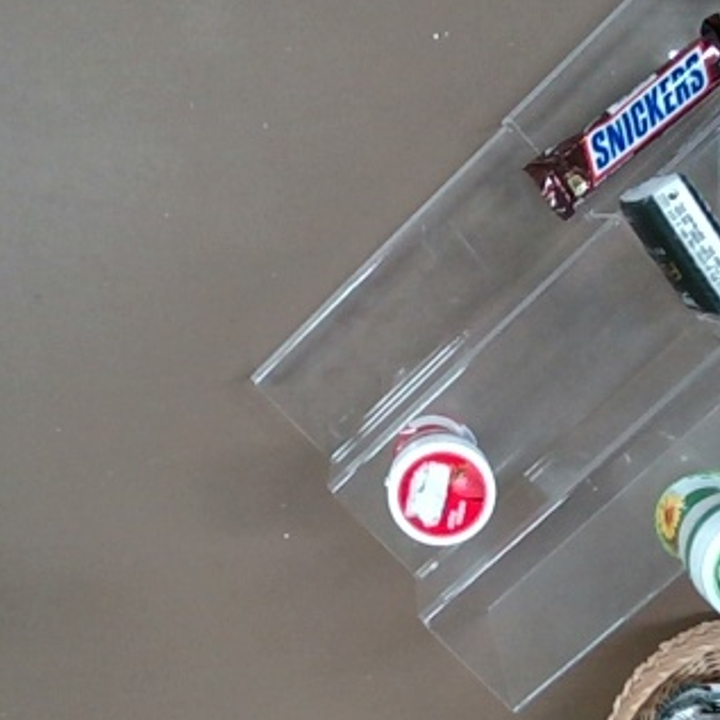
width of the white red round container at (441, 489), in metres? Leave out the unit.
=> 0.049
